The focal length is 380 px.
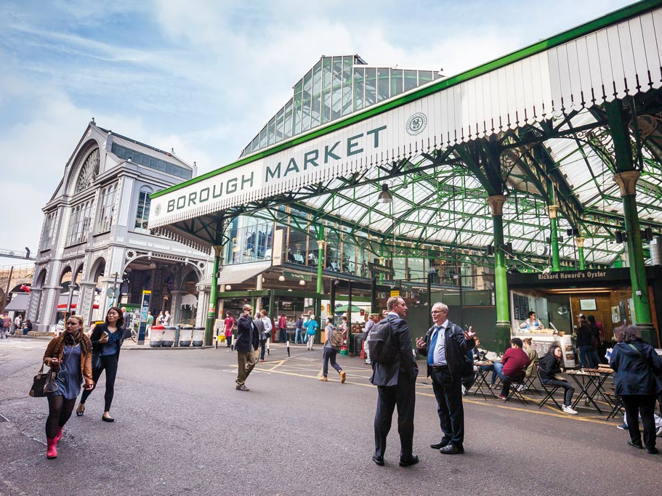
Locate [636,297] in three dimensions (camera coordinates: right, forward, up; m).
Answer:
(6.93, 8.58, -1.12)

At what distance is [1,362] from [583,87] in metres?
16.7

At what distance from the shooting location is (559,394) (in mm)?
8386

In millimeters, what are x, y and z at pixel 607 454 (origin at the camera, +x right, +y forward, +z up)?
(3336, 4565, -2485)

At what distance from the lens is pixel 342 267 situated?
1317 inches

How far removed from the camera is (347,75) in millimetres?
19383

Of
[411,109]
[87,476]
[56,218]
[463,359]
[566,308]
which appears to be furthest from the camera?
[56,218]

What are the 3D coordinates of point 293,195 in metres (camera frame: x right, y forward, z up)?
(-1.59, 16.44, 2.25)

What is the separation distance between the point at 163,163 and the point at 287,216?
22.8 m

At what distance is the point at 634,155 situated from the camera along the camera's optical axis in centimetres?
1145

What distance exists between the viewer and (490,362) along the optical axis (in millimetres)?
8454

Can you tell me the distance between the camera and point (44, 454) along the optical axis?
165 inches

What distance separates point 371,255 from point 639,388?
1221 inches

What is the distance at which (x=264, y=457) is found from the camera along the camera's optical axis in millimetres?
4136

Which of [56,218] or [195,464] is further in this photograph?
[56,218]

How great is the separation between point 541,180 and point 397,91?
24.6 feet

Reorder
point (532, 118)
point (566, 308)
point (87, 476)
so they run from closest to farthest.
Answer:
point (87, 476) < point (532, 118) < point (566, 308)

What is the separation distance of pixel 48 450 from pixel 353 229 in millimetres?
22590

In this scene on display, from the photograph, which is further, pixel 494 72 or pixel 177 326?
pixel 177 326

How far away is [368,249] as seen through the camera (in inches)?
1234

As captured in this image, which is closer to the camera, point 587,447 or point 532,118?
point 587,447

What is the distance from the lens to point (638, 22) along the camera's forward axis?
5996mm

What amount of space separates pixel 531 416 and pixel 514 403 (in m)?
1.19
